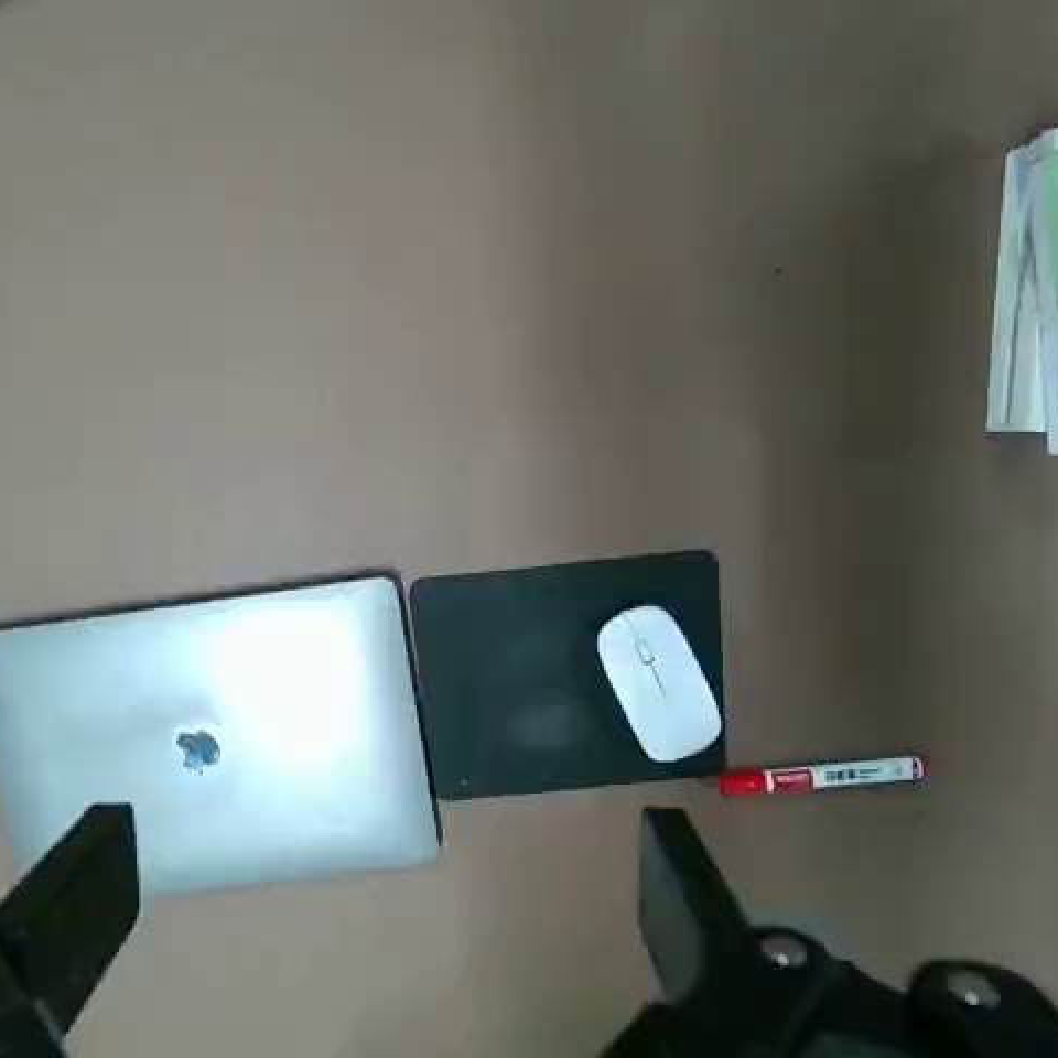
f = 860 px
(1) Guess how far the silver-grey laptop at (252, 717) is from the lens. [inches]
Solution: That's 23.0 inches.
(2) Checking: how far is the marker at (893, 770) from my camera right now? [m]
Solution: The marker at (893, 770) sits about 0.591 metres away.
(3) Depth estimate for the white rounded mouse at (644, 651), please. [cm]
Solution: The camera is 56.2 centimetres from the white rounded mouse at (644, 651).
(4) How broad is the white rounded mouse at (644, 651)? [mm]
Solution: Best guess: 57 millimetres.
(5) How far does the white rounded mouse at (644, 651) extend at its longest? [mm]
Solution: 109 millimetres end to end.
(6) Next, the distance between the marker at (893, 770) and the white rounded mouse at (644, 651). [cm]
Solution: Estimated: 20.3 centimetres.
